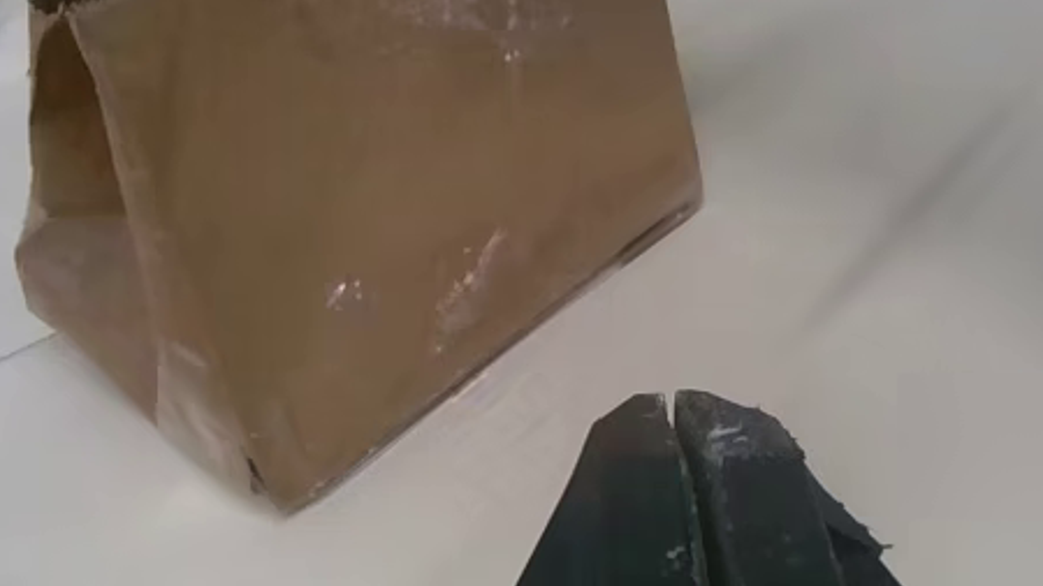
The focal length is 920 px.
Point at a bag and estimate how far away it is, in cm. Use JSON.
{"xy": [369, 130], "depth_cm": 24.3}
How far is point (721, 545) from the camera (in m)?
0.07
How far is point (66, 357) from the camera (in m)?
0.29
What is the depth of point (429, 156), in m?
0.26
